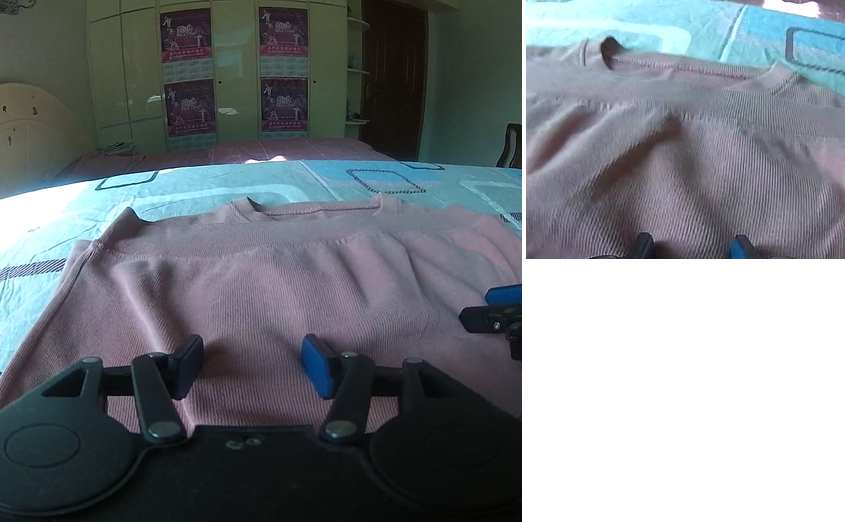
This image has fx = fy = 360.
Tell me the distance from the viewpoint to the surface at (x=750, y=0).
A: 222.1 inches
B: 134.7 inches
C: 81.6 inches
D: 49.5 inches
D
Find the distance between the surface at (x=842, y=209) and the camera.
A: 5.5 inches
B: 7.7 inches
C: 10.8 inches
B
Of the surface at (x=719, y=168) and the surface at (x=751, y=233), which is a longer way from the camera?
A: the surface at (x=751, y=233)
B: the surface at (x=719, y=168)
B
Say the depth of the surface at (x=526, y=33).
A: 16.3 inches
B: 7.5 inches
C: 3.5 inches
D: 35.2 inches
A
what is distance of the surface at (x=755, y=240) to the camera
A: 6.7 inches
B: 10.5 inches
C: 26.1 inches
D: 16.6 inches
A
